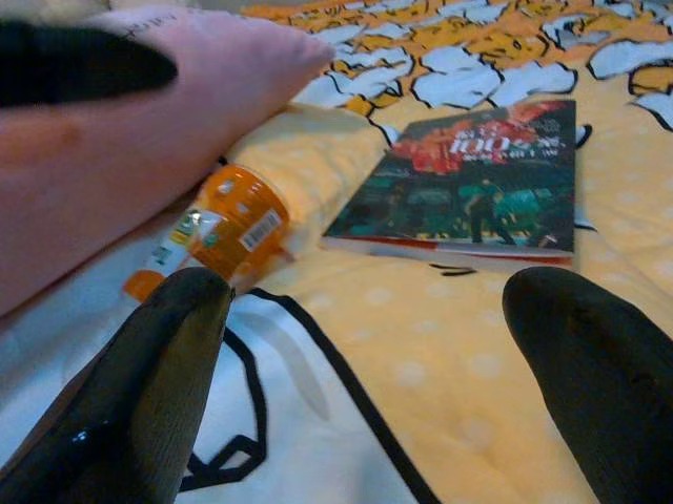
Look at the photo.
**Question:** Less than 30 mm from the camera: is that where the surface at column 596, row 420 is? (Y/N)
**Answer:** N

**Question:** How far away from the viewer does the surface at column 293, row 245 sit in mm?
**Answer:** 266 mm

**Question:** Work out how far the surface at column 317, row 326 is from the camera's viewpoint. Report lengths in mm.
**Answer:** 200 mm

